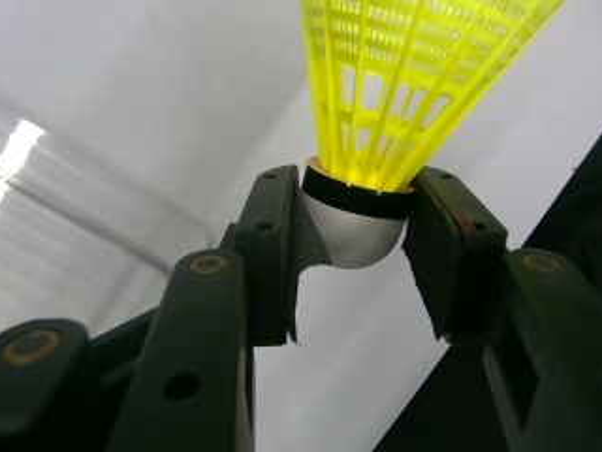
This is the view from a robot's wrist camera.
Operator: How far into the scene is the yellow skirt at pixel [414, 76], counting from the camera in inches?
Robot: 3.0 inches
Operator: Checking: how far is the cork at pixel [354, 226] from my camera right now in inches?
Robot: 3.7 inches
Operator: From this vantage point, how far off is pixel [422, 307] in inches?
Robot: 8.1 inches
